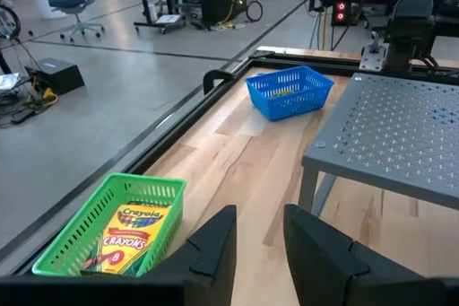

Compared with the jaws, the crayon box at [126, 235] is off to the left.
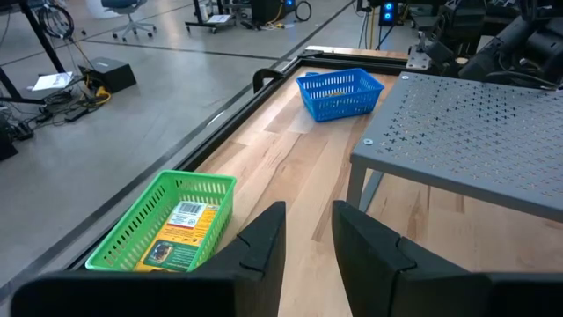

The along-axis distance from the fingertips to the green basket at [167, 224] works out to 22 centimetres.
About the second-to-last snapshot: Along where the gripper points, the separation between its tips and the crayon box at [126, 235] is 19 centimetres.
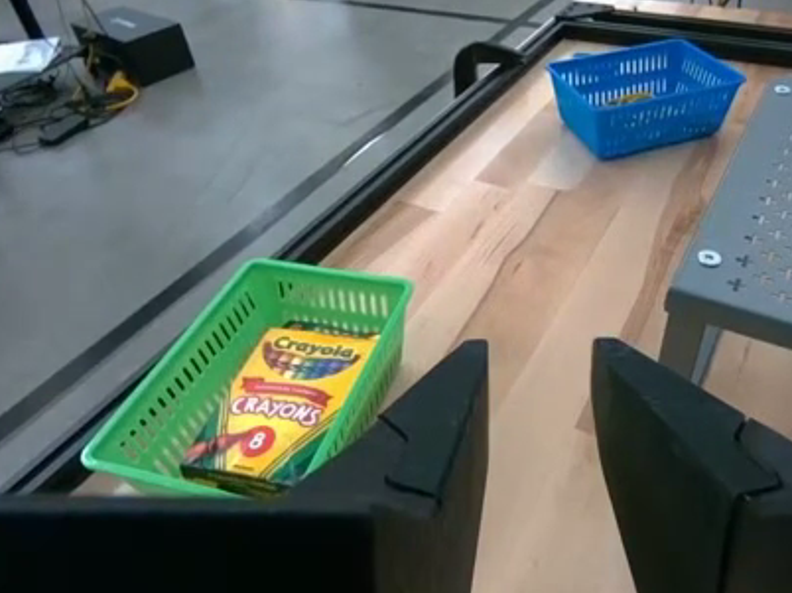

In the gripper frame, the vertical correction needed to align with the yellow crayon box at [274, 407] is 14 centimetres down.
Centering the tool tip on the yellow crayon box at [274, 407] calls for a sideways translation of 12 centimetres to the left.
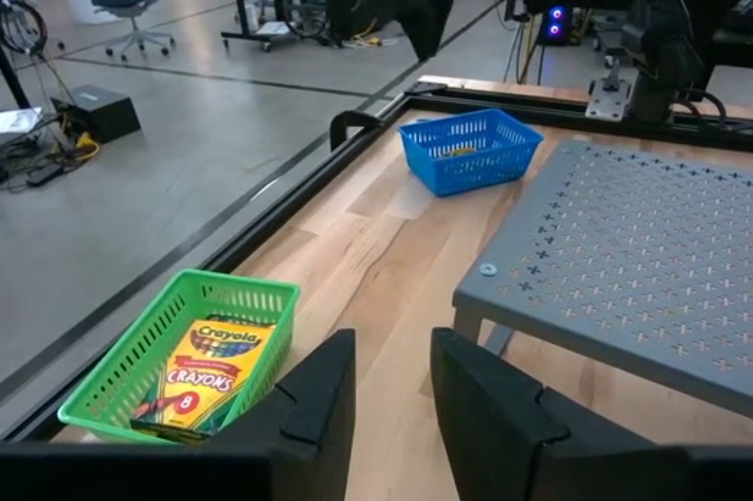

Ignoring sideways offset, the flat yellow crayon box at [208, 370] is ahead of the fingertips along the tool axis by 20 centimetres.
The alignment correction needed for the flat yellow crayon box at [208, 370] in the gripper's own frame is 12 centimetres to the left and 14 centimetres down.
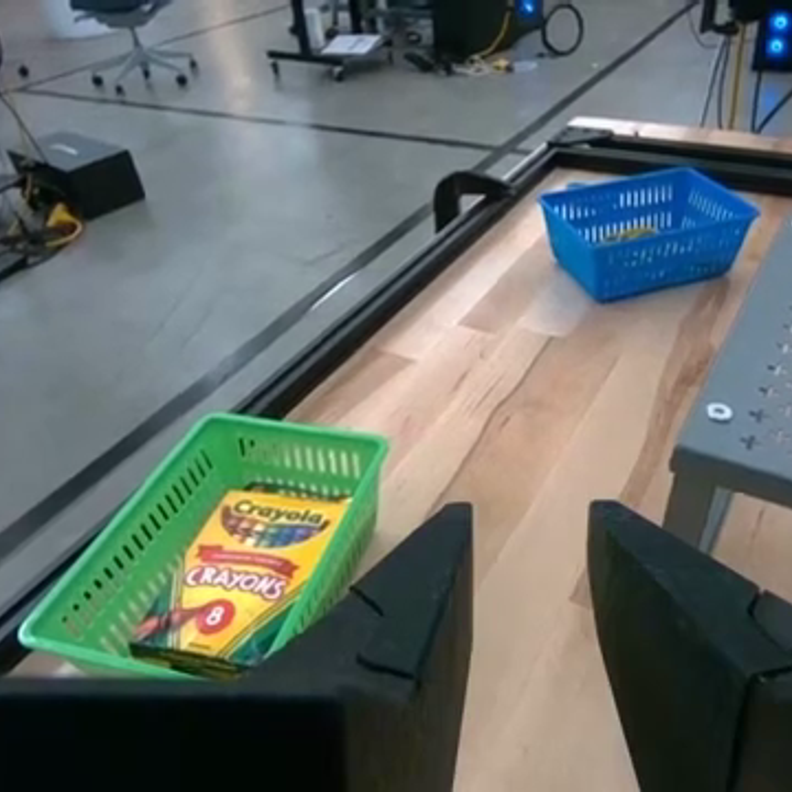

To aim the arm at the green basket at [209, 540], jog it 14 centimetres to the left and 13 centimetres down.
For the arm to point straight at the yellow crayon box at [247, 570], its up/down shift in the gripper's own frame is 14 centimetres down.
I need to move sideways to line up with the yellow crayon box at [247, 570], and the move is 12 centimetres to the left.
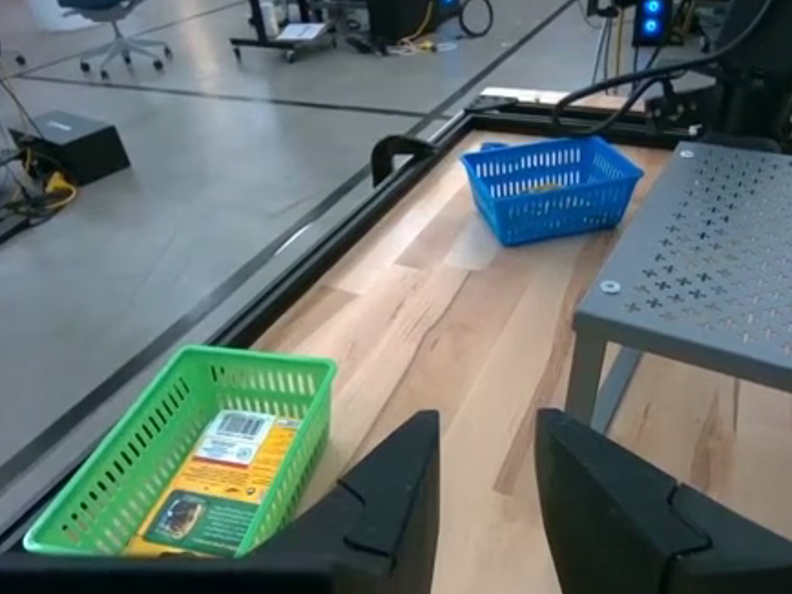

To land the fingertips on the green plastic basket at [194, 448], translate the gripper 16 centimetres to the left, 14 centimetres down and 23 centimetres forward.
